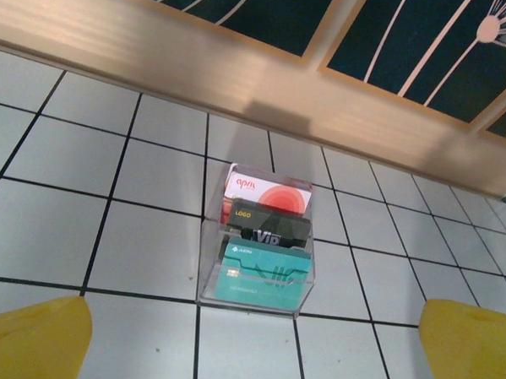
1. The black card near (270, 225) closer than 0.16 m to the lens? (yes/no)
No
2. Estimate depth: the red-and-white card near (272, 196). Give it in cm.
Around 34.0 cm
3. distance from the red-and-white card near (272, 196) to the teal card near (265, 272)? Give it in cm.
Around 7.7 cm
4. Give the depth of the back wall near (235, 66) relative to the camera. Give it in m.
Around 0.498 m
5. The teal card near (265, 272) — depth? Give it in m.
Around 0.310 m
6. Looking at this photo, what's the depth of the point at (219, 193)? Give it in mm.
Around 350 mm
